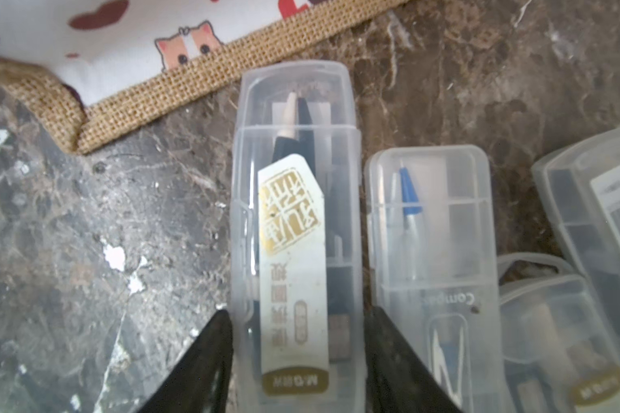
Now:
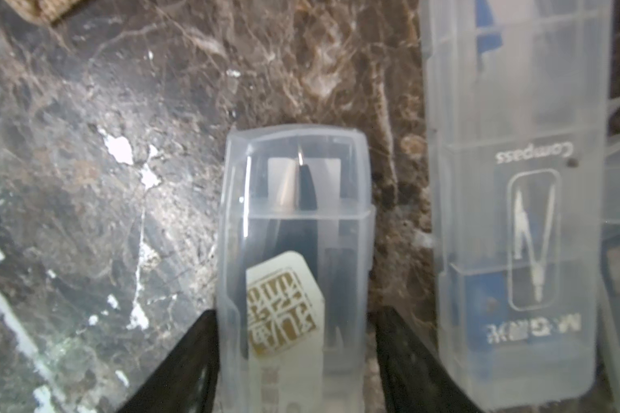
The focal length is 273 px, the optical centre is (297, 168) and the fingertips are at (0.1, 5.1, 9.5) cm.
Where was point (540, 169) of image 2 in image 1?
[450, 313]
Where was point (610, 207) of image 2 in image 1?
[510, 348]
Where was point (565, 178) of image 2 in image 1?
[471, 322]
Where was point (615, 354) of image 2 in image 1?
out of view
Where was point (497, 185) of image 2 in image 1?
[420, 323]
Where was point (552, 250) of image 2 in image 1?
[465, 383]
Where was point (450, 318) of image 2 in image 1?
out of view
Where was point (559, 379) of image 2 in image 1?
out of view
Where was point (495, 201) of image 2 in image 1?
[419, 335]
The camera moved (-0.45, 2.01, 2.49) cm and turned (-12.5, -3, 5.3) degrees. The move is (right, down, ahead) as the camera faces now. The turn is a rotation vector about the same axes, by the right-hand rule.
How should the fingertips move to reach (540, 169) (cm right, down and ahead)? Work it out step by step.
Match in image 1: (450, 313)
Lens distortion: small
With the camera's turn undone = (450, 313) rotated by (12.5, 3, -5.3) degrees = (466, 233)
Parallax in x = 466 - 540 = -74 px
Pixels from centre = 466 - 297 = 169 px
Depth = (focal length * move right - pixels from centre * move ahead) / parallax = (273 * (-0.45) - 169 * 2.49) / (-74) = (-122.85 - 420.81) / (-74) = -543.66 / (-74) = 7.3 cm
Right of the camera = (x - centre x) * depth / focal length = (540 - 297) * 7.3 / 273 = 6.5 cm
Down from the camera = (y - centre y) * depth / focal length = (169 - 168) * 7.3 / 273 = 0.0 cm
Offset = (right, down, depth) - fingertips = (6.5, 0.0, 7.3) - (0.1, 5.1, 9.5) = (6.4, -5.1, -2.2) cm
Between the fingers? no
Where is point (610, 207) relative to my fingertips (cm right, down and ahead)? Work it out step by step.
Match in image 1: (510, 348)
Lens distortion: small
With the camera's turn undone = (510, 348) rotated by (12.5, 3, -5.3) degrees = (523, 259)
Parallax in x = 523 - 610 = -87 px
Pixels from centre = 523 - 297 = 226 px
Depth = (focal length * move right - pixels from centre * move ahead) / parallax = (273 * (-0.45) - 226 * 2.49) / (-87) = (-122.85 - 562.74) / (-87) = -685.59 / (-87) = 7.9 cm
Right of the camera = (x - centre x) * depth / focal length = (610 - 297) * 7.9 / 273 = 9.1 cm
Down from the camera = (y - centre y) * depth / focal length = (207 - 168) * 7.9 / 273 = 1.1 cm
Offset = (right, down, depth) - fingertips = (9.1, 1.1, 7.9) - (0.1, 5.1, 9.5) = (9.0, -4.0, -1.6) cm
Between the fingers? no
